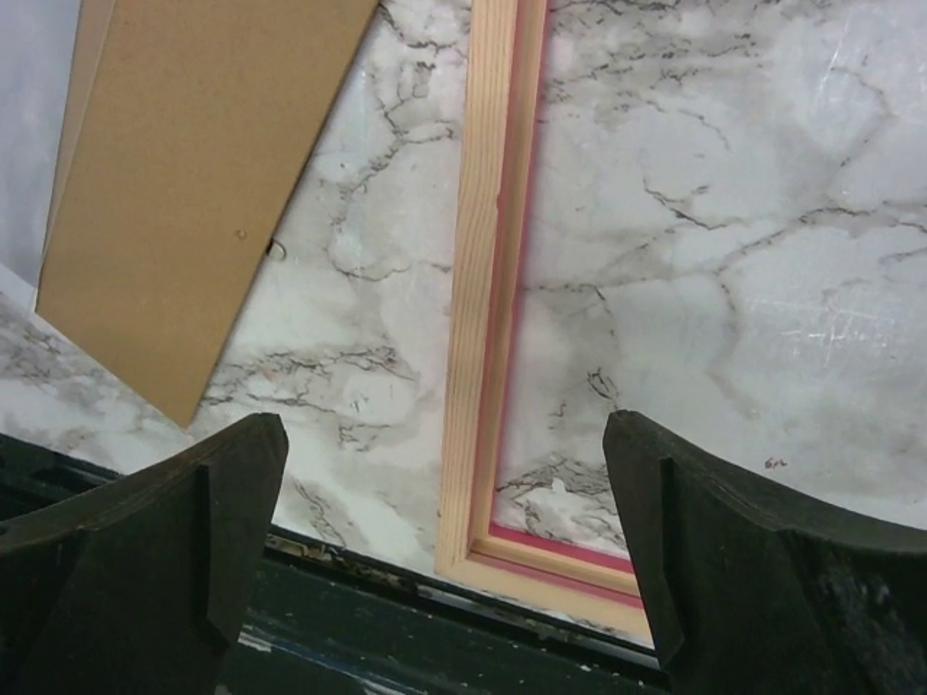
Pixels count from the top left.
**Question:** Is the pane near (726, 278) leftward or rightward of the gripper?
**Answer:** right

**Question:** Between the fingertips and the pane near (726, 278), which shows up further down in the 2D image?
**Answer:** the fingertips

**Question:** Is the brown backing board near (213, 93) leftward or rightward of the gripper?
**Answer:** left

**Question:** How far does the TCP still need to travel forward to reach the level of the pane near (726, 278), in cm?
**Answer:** approximately 6.1 cm

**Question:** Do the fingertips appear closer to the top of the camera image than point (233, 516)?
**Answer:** yes

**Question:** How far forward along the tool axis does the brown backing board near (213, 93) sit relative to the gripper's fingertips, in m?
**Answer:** approximately 0.140 m

